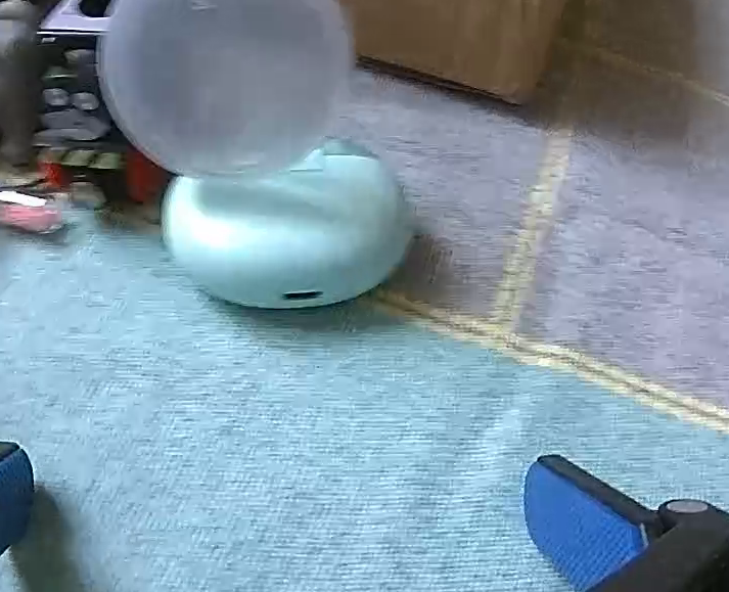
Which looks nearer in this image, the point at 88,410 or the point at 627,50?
the point at 88,410

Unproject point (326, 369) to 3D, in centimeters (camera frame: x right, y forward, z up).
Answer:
(-0.8, 17.1, -1.6)

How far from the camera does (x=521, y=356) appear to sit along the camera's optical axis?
179mm

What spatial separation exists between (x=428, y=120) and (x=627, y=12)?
13.5 cm

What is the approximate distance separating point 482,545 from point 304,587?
37mm

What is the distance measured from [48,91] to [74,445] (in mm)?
83

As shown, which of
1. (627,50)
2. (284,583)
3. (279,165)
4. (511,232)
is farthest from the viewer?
(627,50)

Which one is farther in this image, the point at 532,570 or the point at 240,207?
the point at 240,207

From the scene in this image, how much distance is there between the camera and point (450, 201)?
211mm

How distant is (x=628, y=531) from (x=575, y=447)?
0.214 ft

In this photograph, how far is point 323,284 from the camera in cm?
16.9

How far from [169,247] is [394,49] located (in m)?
0.10

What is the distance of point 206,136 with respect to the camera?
156mm

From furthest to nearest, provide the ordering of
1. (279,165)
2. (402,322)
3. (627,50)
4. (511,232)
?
(627,50) > (511,232) > (402,322) > (279,165)

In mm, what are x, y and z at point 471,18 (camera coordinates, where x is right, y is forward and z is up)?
(33, 217, 82)

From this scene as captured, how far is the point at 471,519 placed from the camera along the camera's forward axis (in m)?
0.15

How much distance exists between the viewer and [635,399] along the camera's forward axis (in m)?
0.17

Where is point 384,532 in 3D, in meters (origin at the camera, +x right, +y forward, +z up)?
(0.005, 0.147, -0.047)

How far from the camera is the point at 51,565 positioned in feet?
0.44

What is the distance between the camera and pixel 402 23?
22.6 centimetres

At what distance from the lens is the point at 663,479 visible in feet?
0.53

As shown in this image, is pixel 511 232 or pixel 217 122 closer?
pixel 217 122

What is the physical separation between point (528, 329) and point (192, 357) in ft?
0.26
